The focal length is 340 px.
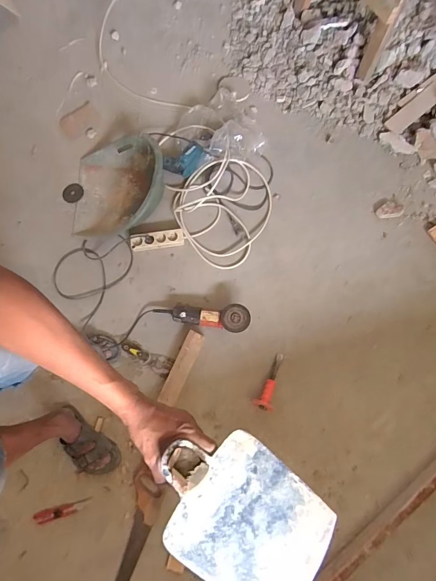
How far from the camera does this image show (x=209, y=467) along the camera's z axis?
46.0 cm

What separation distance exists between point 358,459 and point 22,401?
110.5 centimetres

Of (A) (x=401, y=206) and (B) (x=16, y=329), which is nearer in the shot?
(B) (x=16, y=329)

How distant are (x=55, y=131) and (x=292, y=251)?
1.209 m

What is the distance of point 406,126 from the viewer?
1.486m

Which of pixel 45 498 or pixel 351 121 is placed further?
pixel 351 121

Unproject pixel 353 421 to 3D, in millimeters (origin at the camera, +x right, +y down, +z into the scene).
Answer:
(450, 435, 1148)

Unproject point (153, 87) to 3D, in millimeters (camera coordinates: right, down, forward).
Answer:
(-291, -919, 1562)

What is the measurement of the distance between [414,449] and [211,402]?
662 millimetres

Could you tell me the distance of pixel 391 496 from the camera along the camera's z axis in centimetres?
104.5

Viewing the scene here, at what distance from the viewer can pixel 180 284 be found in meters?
1.314

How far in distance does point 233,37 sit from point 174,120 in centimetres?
53.6

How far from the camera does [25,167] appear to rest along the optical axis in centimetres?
150.8

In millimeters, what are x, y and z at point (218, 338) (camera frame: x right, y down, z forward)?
(1, 176, 1250)

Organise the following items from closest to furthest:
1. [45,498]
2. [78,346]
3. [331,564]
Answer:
[78,346]
[331,564]
[45,498]

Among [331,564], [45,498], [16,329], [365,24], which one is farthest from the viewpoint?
[365,24]

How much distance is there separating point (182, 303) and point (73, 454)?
603 millimetres

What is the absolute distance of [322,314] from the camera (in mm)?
1249

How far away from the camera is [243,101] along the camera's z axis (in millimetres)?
1561

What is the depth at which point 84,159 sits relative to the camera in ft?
4.904

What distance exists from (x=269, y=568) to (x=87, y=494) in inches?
33.31

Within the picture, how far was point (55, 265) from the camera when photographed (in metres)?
1.280

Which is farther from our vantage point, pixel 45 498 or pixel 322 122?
pixel 322 122
